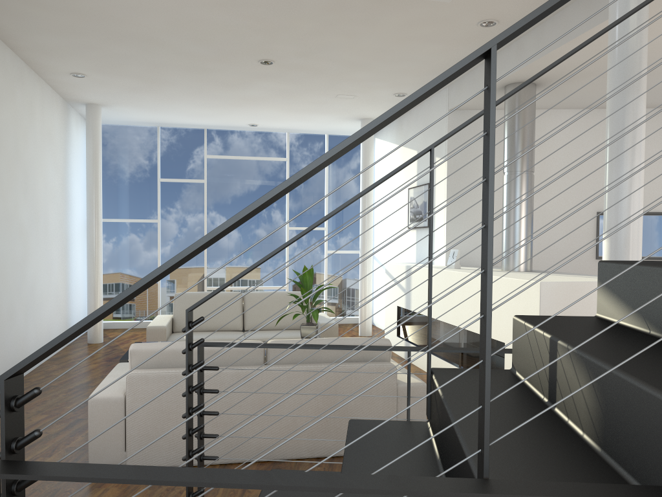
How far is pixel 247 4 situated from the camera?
329 cm

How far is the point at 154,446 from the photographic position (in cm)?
262

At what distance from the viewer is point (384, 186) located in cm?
681

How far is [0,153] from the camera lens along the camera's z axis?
3901 mm

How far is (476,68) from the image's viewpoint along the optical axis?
4450 mm

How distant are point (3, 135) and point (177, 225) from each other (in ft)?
9.99

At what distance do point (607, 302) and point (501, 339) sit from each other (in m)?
1.86

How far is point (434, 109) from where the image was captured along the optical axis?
17.3 feet

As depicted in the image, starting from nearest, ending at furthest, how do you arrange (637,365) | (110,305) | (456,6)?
(110,305)
(637,365)
(456,6)

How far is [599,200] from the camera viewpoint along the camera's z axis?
4.92 metres

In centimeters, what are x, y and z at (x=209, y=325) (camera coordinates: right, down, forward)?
(-111, 57, 523)

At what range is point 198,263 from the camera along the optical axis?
23.0 feet

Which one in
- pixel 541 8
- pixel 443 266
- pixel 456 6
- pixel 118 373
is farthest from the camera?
pixel 443 266

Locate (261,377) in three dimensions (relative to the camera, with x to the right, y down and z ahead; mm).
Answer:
(-327, 537, 2701)

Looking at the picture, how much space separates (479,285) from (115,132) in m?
4.93

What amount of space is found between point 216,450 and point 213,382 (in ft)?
1.06

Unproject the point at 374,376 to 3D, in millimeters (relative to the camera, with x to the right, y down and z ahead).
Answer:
(214, 552, 2805)

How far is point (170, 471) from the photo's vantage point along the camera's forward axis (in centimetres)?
84

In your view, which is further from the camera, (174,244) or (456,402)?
(174,244)

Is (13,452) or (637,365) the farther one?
(637,365)

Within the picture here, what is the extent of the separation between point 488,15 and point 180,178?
14.7ft

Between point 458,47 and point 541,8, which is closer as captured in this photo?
point 541,8

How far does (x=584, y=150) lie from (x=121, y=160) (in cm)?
502
